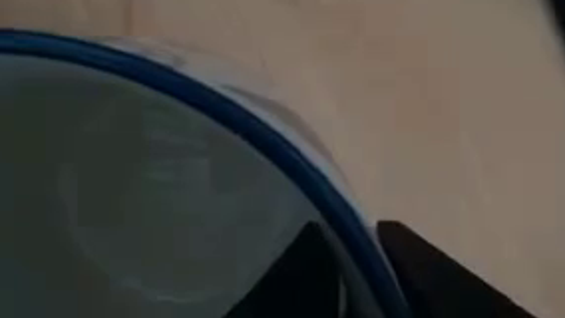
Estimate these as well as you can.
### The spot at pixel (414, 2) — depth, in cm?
approx. 26.2 cm

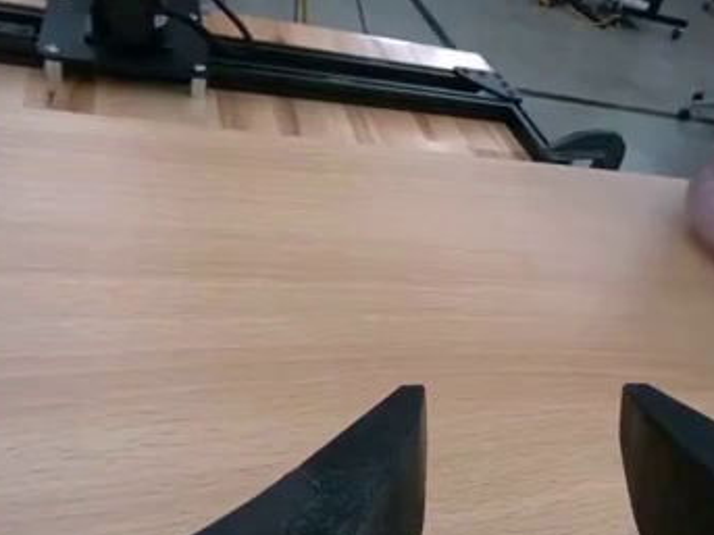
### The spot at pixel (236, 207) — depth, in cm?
approx. 25.3 cm

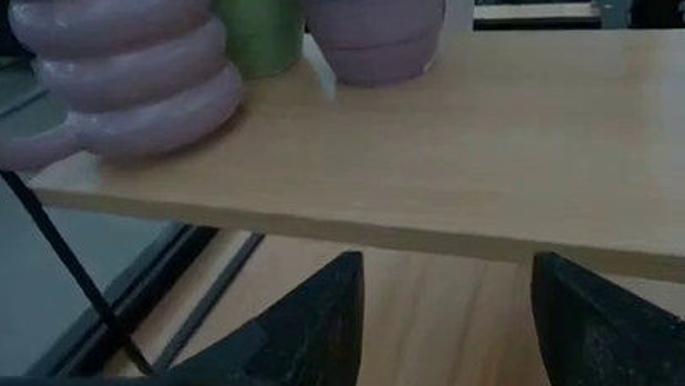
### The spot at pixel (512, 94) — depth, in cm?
approx. 26.0 cm

